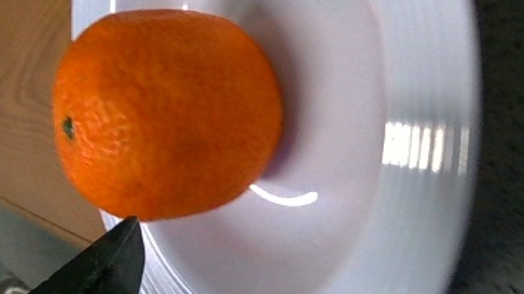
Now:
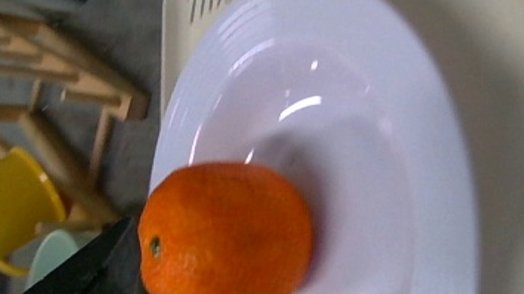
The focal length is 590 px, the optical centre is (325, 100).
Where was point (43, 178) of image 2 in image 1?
out of view
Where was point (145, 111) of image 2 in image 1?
out of view
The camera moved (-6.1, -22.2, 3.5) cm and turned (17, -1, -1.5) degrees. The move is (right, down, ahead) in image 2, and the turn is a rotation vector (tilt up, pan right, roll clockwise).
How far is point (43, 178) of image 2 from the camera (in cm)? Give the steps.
Same point in image 1: out of view, so can't triangulate
Depth by eye ≈ 47.0 cm
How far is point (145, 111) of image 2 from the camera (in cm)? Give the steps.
Same point in image 1: out of view, so can't triangulate
Depth by eye ≈ 45.1 cm
